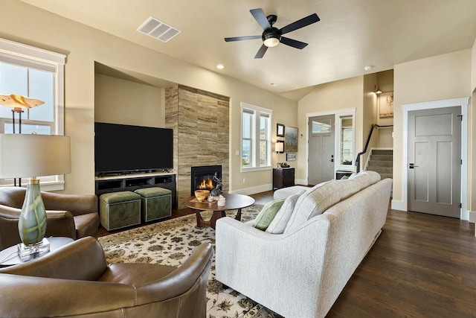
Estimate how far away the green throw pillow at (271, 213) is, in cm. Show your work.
Edges: (281, 199), (260, 230)
Real span ~ 30.6 cm
Span in the image = sqrt((281 - 260)**2 + (230 - 199)**2) = 37 px
Focal length ~ 220 px
Distance = focal length * real span / span in the image = 220 * 30.6 / 37 = 181.9 cm
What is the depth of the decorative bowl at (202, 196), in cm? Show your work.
Edges: (194, 194), (209, 194)
Real span ~ 21.0 cm
Span in the image = 209 - 194 = 15 px
Distance = focal length * real span / span in the image = 220 * 21.0 / 15 = 308.0 cm
